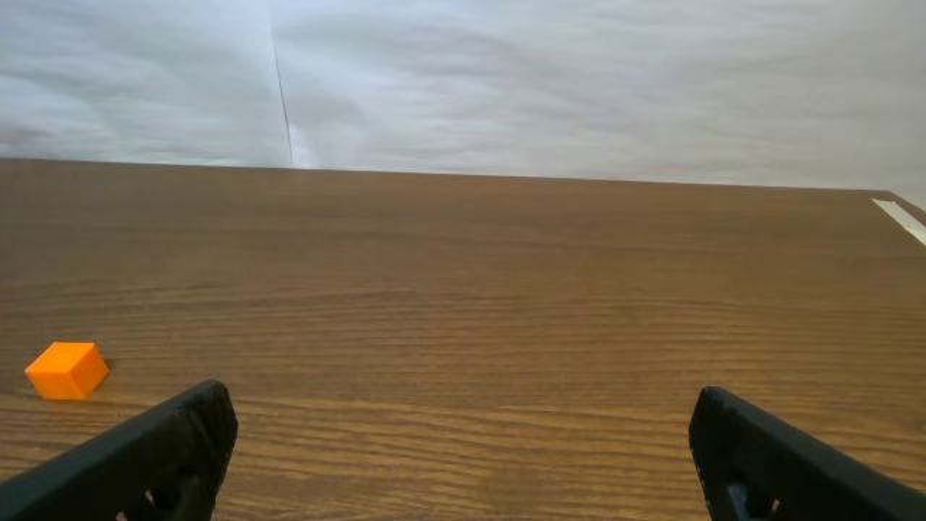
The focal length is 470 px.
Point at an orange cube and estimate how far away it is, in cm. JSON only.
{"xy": [68, 369], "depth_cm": 28.9}
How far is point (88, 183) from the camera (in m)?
0.569
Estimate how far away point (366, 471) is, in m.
0.268
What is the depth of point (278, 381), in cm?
32.1
